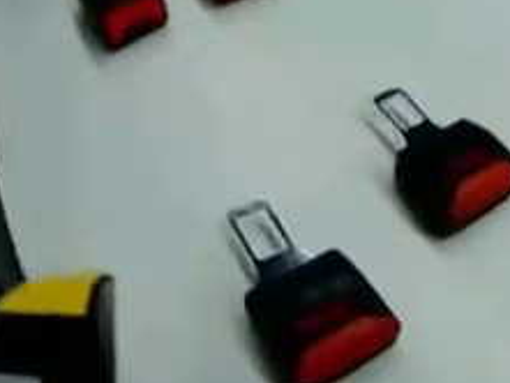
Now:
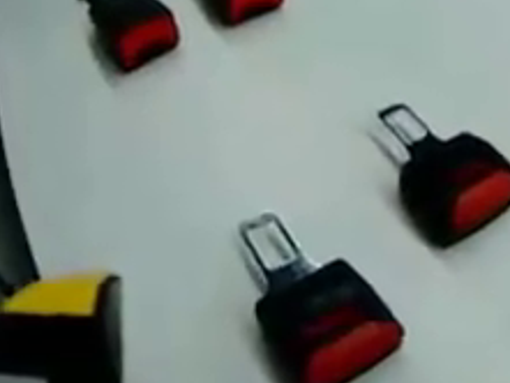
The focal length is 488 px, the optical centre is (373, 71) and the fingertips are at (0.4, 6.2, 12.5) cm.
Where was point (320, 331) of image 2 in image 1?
[313, 325]
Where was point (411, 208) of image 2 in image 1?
[407, 197]
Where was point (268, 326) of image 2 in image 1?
[258, 318]
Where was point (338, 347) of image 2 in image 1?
[331, 342]
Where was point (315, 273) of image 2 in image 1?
[307, 263]
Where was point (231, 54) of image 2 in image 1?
[222, 33]
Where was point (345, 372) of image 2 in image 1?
[338, 368]
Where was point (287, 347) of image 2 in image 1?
[278, 341]
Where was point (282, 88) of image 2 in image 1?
[274, 70]
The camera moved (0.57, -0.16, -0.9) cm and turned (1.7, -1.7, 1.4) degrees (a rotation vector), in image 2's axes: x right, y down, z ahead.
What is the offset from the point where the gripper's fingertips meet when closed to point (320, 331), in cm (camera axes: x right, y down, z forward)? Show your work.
Match in image 1: (313, 325)
Lens distortion: too large to triangulate
Depth ≈ 16.8 cm
Right of the camera ≈ -2.0 cm
Down from the camera ≈ 10.0 cm
From the fingertips = (right, down, depth) - fingertips = (-2.0, 10.0, 16.8) - (0.4, 6.2, 12.5) = (-2.4, 3.8, 4.3) cm
If I closed now, would that point be between the fingertips? no
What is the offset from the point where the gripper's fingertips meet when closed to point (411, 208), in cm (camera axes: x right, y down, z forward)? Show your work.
Match in image 1: (407, 197)
Lens distortion: small
Corrected for the turn = (407, 197) rotated by (-1.7, 1.7, -1.4) degrees = (425, 212)
Parallax in x = 425 - 411 = 14 px
Pixels from centre = 425 - 373 = 52 px
Depth = (focal length × move right - pixels from centre × move ahead) / parallax = (488 × 0.57 - 52 × (-0.9)) / 14 = (278.16 - (-46.8)) / 14 = 324.96 / 14 = 23.2 cm
Right of the camera ≈ 1.9 cm
Down from the camera ≈ 6.7 cm
From the fingertips = (right, down, depth) - fingertips = (1.9, 6.7, 23.2) - (0.4, 6.2, 12.5) = (1.5, 0.5, 10.7) cm
If I closed now, would that point be between the fingertips? no
